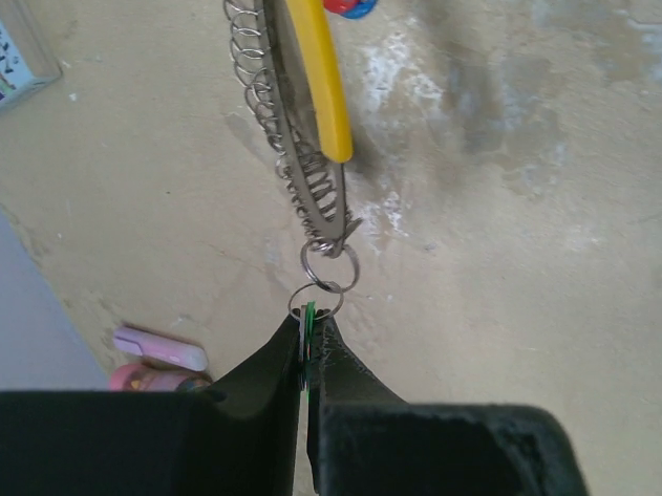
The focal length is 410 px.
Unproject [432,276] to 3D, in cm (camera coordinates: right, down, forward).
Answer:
(5.4, 1.5, 21.7)

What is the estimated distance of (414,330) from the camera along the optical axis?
0.786 ft

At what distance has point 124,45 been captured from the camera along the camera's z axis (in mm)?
246

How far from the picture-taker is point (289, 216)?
0.246 meters

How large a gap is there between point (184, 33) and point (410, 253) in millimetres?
171

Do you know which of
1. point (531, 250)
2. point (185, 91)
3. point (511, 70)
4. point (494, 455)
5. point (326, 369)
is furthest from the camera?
point (185, 91)

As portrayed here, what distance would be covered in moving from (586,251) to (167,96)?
9.50 inches

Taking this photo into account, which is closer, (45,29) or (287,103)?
(287,103)

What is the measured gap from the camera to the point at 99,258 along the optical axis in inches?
15.00

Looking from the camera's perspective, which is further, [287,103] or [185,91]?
[185,91]

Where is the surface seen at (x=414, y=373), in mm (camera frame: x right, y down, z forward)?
(53, 79, 255)

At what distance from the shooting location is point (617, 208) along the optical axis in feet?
0.528

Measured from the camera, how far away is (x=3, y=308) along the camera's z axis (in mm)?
441

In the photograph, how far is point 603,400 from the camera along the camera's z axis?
0.202 metres

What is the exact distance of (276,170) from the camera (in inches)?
9.21

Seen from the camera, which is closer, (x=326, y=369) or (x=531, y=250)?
(x=326, y=369)

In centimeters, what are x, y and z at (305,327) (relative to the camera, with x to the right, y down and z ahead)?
(-0.8, 2.4, 12.3)

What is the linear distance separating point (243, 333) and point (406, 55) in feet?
0.776

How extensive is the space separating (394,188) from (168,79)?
5.94 inches

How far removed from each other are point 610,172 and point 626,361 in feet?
0.305

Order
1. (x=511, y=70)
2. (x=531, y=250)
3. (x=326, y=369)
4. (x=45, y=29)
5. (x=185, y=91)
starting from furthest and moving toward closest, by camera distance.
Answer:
1. (x=45, y=29)
2. (x=185, y=91)
3. (x=531, y=250)
4. (x=511, y=70)
5. (x=326, y=369)

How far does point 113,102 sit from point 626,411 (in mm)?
351

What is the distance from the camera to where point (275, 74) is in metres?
0.194
